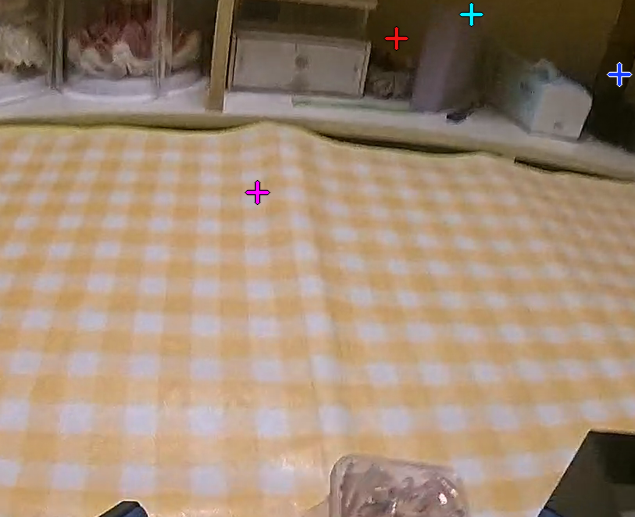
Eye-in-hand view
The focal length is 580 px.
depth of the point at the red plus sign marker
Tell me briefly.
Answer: 0.835 m or so.
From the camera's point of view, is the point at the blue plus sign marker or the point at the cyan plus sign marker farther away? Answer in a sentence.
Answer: I think the point at the blue plus sign marker.
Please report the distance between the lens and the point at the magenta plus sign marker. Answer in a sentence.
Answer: Its depth is about 0.533 m.
